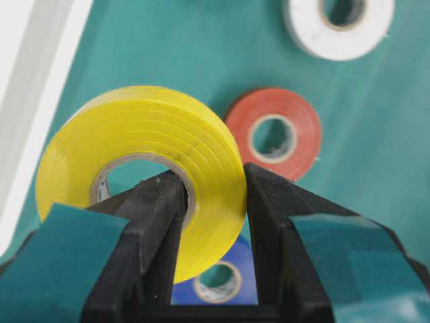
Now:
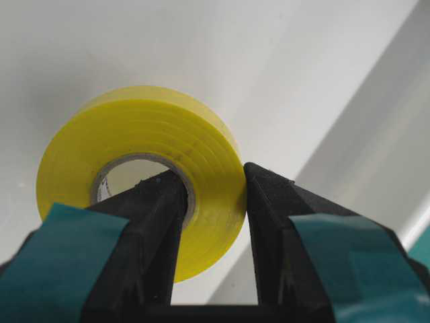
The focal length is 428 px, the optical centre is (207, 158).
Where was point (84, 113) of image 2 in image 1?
moved
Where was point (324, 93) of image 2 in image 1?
out of view
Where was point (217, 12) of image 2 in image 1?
out of view
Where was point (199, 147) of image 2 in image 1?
moved
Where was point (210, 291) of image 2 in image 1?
out of view
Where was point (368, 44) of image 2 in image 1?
out of view
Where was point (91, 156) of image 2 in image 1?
moved
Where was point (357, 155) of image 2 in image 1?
[50, 32]
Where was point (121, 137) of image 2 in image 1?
moved
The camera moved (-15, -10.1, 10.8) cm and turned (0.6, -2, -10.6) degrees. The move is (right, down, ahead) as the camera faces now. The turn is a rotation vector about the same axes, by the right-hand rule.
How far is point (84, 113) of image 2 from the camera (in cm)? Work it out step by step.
In image 1: it moved, so can't triangulate
Depth ≈ 13.0 cm
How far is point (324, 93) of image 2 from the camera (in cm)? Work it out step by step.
In image 1: out of view, so can't triangulate
Depth ≈ 18.8 cm
